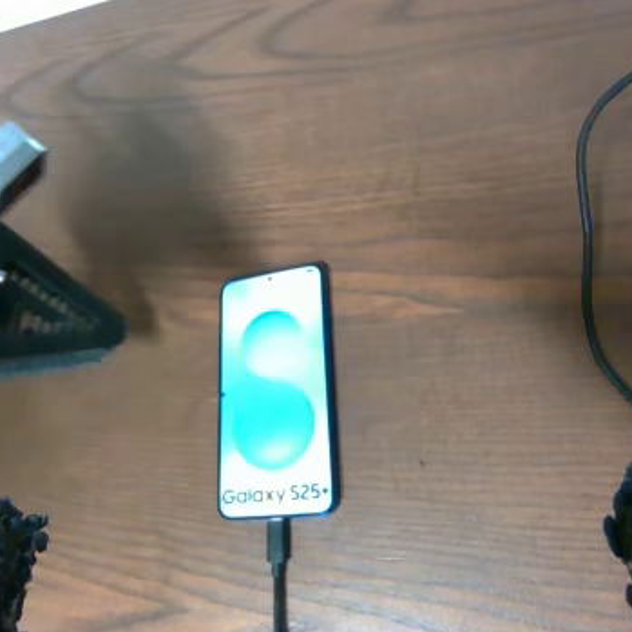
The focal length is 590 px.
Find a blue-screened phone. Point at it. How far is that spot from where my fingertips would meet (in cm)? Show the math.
Where the fingertips would meet: at (297, 538), depth ≈ 9.5 cm
Blue-screened phone: at (277, 390), depth ≈ 36.2 cm
Forward = object depth - fingertip depth = 36.2 - 9.5 = 26.7 cm
Right of the fingertips ≈ -1.3 cm
Down from the fingertips ≈ 0.7 cm
Straight-line distance = √(forward² + right² + down²) = √(26.7² + (-1.3)² + 0.7²) = 26.7 cm
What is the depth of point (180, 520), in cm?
36.8
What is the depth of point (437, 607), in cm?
30.2
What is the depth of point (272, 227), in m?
0.418
